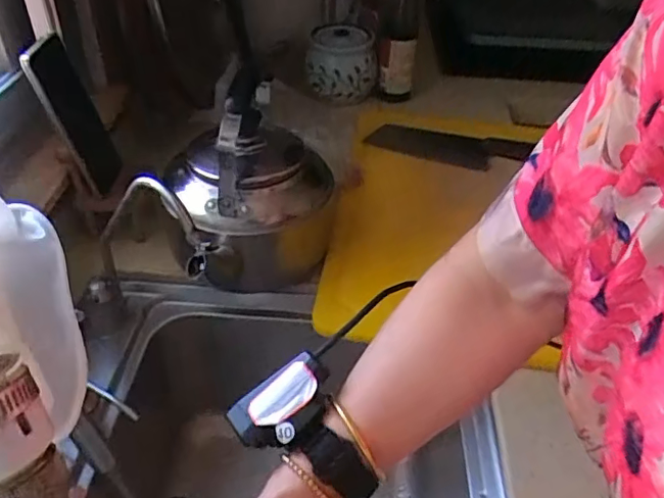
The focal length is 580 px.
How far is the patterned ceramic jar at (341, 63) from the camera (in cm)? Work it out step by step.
Edge pixels: (341, 23), (341, 104)
Real size ≈ 13.1 cm
Apparent size = 104 − 23 = 81 px
Depth = focal length × real size / apparent size = 580 × 13.1 / 81 = 93.8 cm
